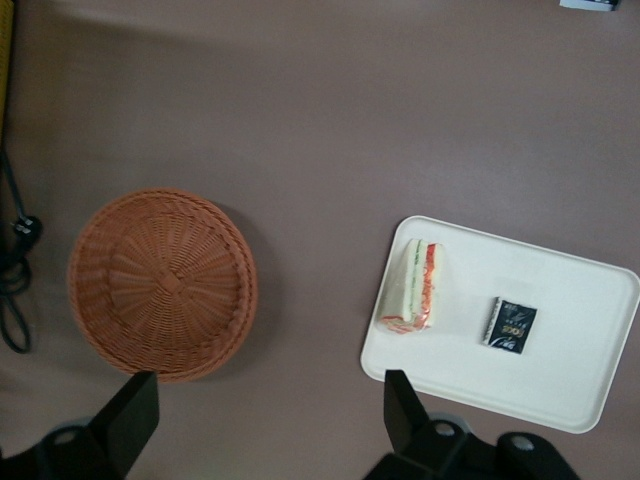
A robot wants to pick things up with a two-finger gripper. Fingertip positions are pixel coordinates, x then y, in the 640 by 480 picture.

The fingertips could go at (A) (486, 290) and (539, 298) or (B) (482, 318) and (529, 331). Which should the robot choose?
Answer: B

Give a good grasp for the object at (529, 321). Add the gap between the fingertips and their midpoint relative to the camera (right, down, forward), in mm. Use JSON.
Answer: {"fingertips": [[504, 352], [530, 300]], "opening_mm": 90, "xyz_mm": [298, 125, 591]}

